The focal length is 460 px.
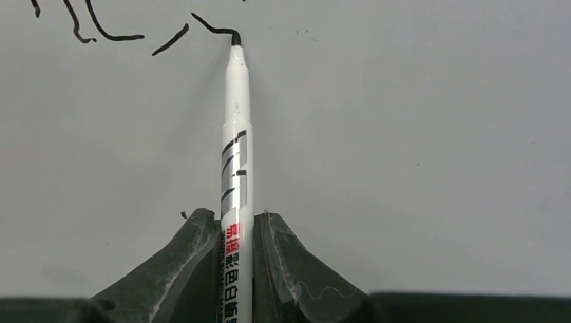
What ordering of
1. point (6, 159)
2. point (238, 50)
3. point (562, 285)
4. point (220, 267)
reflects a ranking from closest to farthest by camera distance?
point (220, 267) → point (238, 50) → point (6, 159) → point (562, 285)

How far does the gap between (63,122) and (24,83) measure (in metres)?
0.020

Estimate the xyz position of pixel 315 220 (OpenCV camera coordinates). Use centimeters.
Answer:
(1.3, 2.6, 20.6)

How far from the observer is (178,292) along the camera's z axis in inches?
3.03

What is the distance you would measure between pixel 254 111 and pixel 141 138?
4.7cm

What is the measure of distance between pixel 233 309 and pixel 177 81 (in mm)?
88

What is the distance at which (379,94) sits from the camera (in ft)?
0.560

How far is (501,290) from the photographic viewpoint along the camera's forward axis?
9.27 inches

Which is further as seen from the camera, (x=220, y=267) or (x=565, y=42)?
(x=565, y=42)

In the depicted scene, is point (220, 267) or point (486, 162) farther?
point (486, 162)

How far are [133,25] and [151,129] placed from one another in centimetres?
4.1

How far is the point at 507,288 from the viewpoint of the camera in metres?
0.235

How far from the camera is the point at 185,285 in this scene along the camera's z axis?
0.081 meters

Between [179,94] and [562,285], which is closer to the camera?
[179,94]

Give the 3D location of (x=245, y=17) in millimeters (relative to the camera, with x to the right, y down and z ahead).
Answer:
(-14, -48, 153)

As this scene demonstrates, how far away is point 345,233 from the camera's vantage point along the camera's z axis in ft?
0.692

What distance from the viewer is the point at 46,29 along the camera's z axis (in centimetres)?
15.2

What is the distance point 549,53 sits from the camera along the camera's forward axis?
0.164 m

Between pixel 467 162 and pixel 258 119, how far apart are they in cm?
8.5

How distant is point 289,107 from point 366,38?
3.7 cm

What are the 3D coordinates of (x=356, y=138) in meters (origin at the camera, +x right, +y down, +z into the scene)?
(0.027, -0.009, 0.181)

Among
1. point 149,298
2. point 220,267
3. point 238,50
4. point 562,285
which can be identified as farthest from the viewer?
point 562,285

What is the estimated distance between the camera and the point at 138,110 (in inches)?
6.77
